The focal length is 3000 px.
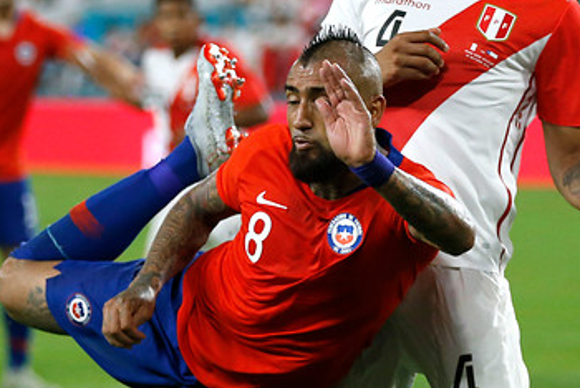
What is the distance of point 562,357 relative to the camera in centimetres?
2020

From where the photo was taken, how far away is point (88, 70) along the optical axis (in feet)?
61.7

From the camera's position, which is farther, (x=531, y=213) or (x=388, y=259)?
(x=531, y=213)

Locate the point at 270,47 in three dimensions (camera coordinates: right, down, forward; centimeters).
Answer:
(-33, -253, 5182)

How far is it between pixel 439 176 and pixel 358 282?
623 millimetres

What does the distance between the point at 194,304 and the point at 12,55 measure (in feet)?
31.1

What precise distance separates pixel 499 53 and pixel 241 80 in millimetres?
1660

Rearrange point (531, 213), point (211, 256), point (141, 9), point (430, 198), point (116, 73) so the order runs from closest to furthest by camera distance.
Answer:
point (430, 198), point (211, 256), point (116, 73), point (531, 213), point (141, 9)

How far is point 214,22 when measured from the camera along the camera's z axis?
192 feet

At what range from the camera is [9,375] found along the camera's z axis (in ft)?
59.1

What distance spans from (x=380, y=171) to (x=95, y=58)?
11.2 m

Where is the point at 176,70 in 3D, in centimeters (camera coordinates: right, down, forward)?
(-74, -81, 1961)

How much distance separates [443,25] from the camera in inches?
376

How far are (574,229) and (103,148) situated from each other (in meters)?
13.2

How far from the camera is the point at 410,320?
31.0 feet

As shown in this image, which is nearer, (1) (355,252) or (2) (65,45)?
(1) (355,252)

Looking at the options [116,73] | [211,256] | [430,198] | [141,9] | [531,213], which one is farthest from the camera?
[141,9]

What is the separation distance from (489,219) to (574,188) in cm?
33

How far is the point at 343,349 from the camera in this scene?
9169 mm

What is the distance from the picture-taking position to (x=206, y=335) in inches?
369

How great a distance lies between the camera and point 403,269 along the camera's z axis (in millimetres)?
8984

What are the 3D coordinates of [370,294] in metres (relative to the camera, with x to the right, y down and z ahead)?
(0.24, 0.30, 8.93)

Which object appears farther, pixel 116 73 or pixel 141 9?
pixel 141 9
